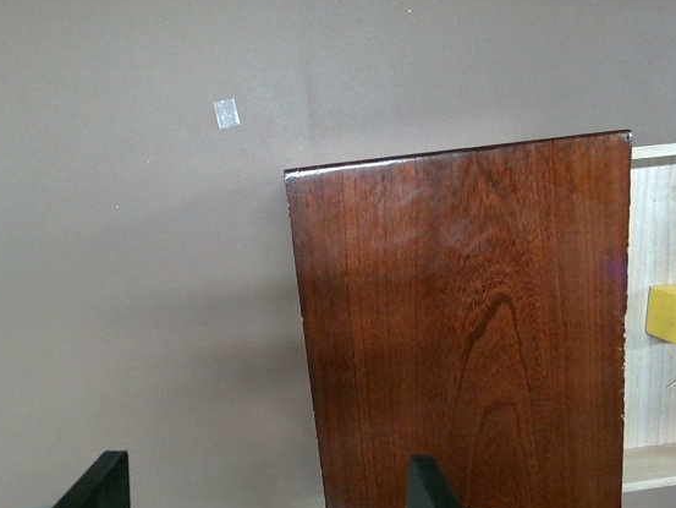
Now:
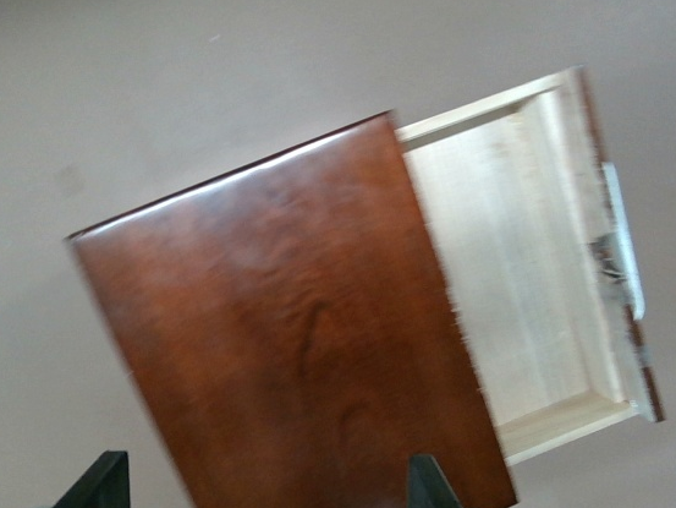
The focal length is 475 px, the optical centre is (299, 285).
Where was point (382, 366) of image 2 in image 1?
[540, 371]
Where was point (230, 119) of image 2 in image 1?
[401, 94]
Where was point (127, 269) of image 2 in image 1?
[335, 218]
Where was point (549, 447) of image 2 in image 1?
[645, 486]
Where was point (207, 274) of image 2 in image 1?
[408, 242]
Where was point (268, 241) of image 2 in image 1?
[476, 225]
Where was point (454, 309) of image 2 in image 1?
[624, 334]
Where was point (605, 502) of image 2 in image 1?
out of view
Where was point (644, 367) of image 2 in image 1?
out of view
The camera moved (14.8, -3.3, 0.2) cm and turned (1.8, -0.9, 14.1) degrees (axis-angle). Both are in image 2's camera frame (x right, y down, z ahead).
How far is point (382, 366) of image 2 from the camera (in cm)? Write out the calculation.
In image 1: (540, 371)
Lens distortion: small
Without the rotation = (540, 371) rotated by (-1.8, 0.9, -14.1) degrees = (566, 324)
Disparity in x = 566 - 382 = 184 px
Pixels from centre = 566 - 299 = 267 px
Depth = (focal length × move right - pixels from centre × move ahead) / disparity = (475 × 14.8 - 267 × 0.2) / 184 = (7030 - 53.4) / 184 = 6976.6 / 184 = 37.9 cm
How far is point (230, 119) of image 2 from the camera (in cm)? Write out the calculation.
In image 1: (401, 94)
Lens distortion: small
Without the rotation = (401, 94) rotated by (-1.8, 0.9, -14.1) degrees = (360, 91)
Disparity in x = 360 - 230 = 130 px
Pixels from centre = 360 - 299 = 61 px
Depth = (focal length × move right - pixels from centre × move ahead) / disparity = (475 × 14.8 - 61 × 0.2) / 130 = (7030 - 12.2) / 130 = 7017.8 / 130 = 54.0 cm
